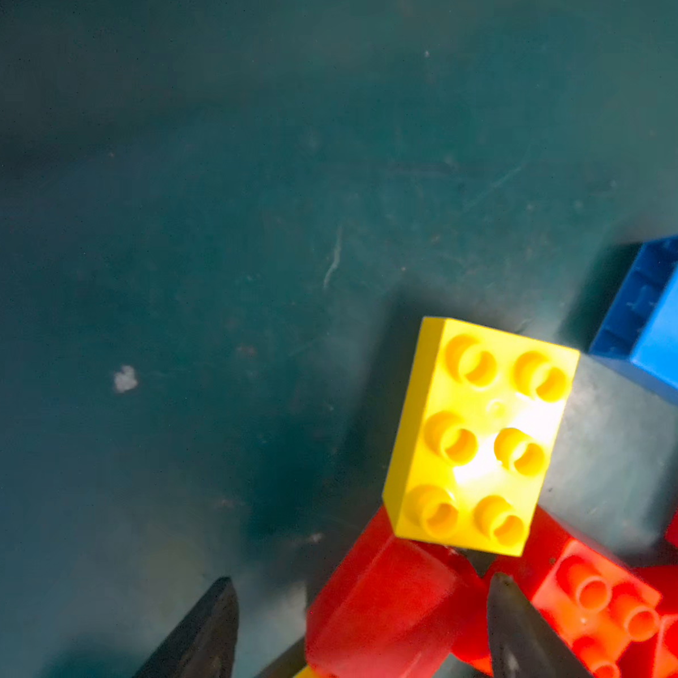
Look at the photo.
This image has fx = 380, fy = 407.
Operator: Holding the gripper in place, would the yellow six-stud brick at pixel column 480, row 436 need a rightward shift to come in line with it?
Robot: no
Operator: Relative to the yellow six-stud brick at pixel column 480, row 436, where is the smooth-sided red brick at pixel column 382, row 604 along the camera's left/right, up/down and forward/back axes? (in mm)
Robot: left: 21, then down: 39, then forward: 7
